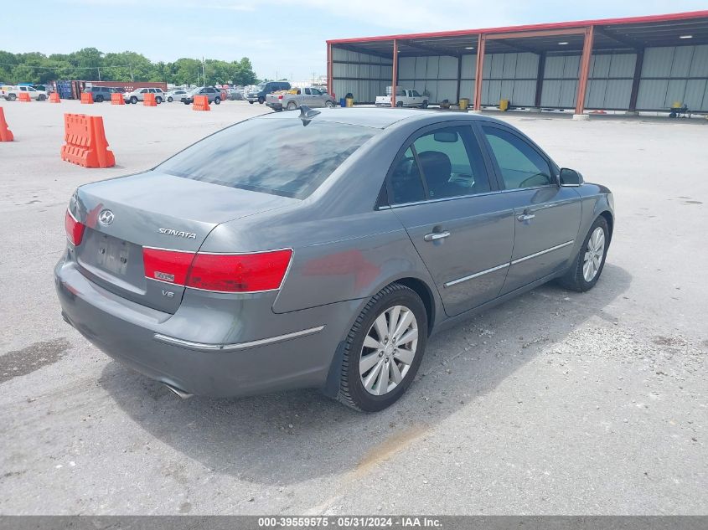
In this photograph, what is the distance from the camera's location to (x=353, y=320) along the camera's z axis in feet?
9.29

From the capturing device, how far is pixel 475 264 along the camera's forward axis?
3666 mm

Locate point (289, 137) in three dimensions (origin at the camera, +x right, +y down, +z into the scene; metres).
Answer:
(-0.41, -0.81, 3.52)

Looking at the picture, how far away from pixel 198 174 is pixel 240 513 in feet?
6.40

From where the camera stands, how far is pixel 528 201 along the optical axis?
4125 millimetres

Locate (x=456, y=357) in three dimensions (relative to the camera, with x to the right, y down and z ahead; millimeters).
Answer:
(715, 651, 3883)

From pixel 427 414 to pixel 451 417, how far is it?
0.44 ft

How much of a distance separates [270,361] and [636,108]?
47849mm

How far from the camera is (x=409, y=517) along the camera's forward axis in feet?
7.85

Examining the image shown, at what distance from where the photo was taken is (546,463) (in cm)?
278

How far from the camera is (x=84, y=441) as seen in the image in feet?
9.29

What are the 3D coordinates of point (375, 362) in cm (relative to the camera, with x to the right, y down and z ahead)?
(12, 54, 308)

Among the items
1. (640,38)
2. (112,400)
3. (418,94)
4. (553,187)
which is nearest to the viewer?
(112,400)

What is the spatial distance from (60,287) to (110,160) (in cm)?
1047

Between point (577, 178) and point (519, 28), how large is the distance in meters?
34.6

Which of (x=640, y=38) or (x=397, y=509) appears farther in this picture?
(x=640, y=38)

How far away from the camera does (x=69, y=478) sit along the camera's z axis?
8.41 feet

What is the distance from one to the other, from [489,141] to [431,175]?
0.78 m

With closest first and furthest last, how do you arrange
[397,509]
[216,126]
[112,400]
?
[397,509] → [112,400] → [216,126]

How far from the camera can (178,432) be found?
2943 millimetres

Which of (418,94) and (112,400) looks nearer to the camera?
(112,400)

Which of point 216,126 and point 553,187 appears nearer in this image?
point 553,187

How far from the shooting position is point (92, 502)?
95.3 inches
